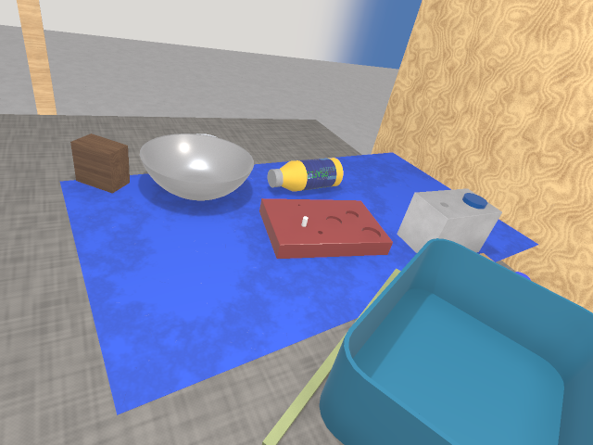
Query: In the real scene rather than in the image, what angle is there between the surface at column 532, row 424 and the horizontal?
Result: 0 deg
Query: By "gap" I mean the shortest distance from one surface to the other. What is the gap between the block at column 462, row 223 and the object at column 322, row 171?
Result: 14.0 cm
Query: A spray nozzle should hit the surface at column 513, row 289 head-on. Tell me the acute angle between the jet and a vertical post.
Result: 90 deg
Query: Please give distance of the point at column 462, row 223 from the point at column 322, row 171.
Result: 23.7 cm
